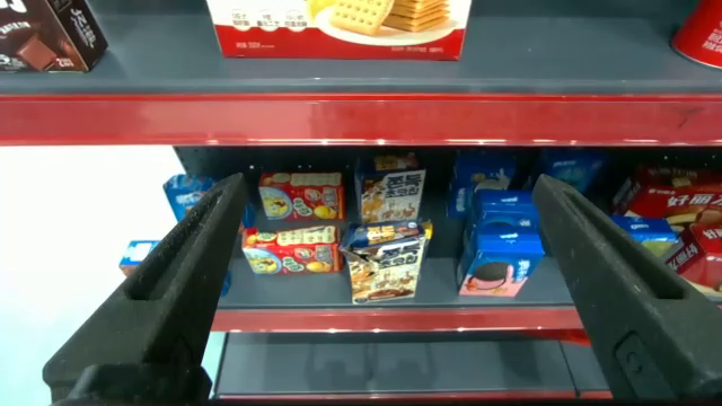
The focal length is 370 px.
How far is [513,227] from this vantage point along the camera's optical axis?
532 millimetres

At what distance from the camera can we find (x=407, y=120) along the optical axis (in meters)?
0.266

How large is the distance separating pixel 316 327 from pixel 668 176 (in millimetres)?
644

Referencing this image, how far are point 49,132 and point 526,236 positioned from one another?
53.2cm

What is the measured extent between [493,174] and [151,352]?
0.616 metres

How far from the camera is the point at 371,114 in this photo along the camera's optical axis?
0.263m

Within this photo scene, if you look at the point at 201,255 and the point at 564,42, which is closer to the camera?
the point at 201,255

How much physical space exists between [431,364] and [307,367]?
0.290m

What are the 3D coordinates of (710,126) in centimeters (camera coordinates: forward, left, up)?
(27.9, -27.1, 6.2)

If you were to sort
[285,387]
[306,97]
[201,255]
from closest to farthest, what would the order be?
[201,255] < [306,97] < [285,387]

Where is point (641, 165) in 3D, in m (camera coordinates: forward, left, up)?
(0.638, -0.498, 0.075)

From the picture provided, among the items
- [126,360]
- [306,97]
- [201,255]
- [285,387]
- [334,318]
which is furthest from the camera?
[285,387]

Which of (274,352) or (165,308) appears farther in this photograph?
(274,352)

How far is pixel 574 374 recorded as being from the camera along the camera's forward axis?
0.860 metres

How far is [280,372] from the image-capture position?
83.2 cm

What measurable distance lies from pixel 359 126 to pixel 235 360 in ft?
2.511

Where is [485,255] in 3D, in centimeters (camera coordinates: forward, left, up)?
(50.8, -17.5, -6.7)

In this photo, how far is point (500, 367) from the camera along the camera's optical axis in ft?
2.816

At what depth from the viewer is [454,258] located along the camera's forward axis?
0.623m

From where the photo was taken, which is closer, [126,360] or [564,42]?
[126,360]

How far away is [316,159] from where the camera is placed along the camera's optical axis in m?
0.683

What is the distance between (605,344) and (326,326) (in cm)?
52.1

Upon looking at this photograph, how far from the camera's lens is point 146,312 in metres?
0.073
